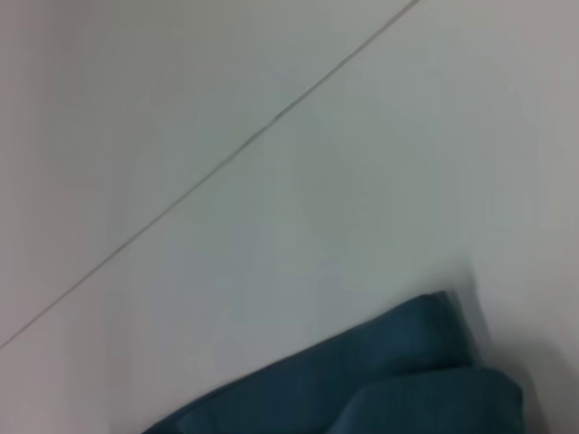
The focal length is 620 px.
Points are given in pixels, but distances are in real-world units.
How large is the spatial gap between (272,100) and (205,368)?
15.7 cm

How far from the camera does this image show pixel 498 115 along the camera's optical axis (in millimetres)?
246

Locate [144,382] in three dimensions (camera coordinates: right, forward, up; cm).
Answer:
(-9.1, 39.6, -10.4)

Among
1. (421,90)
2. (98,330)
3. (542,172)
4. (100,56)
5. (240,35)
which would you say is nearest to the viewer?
(542,172)

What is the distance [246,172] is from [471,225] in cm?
15.3

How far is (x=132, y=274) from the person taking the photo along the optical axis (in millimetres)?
433

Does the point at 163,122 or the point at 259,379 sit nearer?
the point at 259,379

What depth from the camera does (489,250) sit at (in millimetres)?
238

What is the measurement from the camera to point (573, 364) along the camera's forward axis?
0.21 meters

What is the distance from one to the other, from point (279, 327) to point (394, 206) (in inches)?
3.51

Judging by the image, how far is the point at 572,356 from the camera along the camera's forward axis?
0.21 m

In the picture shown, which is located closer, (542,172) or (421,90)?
(542,172)

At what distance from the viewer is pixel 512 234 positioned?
232 mm

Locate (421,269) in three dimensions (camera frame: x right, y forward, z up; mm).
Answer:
(55, 259, -22)

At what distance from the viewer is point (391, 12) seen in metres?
0.30

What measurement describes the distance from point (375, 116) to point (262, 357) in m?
0.14

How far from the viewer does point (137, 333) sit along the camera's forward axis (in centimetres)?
41.5
